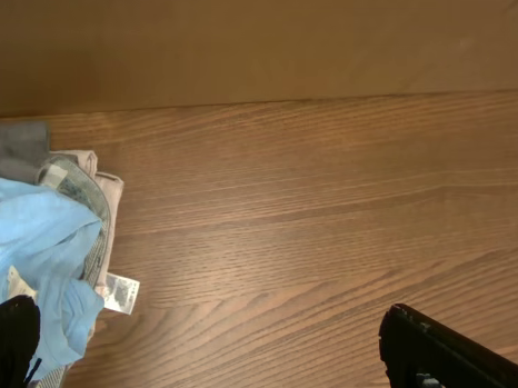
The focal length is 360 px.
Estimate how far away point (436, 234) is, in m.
0.500
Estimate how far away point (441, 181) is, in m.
0.529
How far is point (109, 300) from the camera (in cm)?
39.4
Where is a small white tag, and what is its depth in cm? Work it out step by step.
Location: (123, 287)
Opposite edges: (114, 310), (123, 277)
Apparent size = √((123 − 114)² + (310 − 277)²) = 34 px
Physical size ≈ 3.6 cm
Distance from the camera = focal length × physical size ÷ apparent size = 360 × 3.6 ÷ 34 = 38.1 cm
